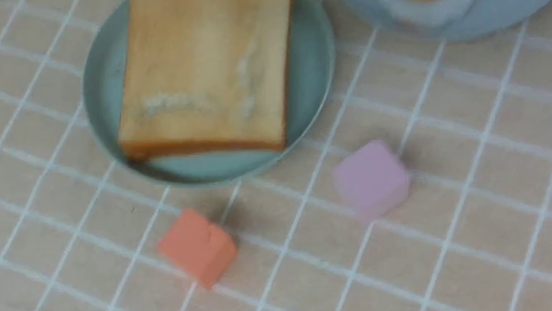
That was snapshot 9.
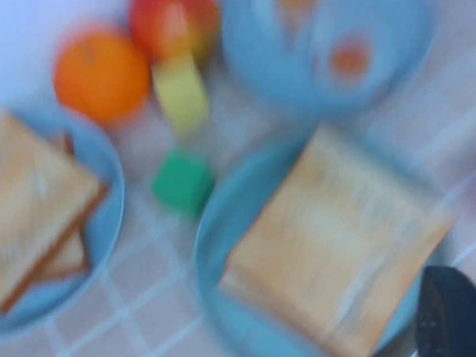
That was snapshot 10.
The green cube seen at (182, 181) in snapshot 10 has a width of 4.2 cm.
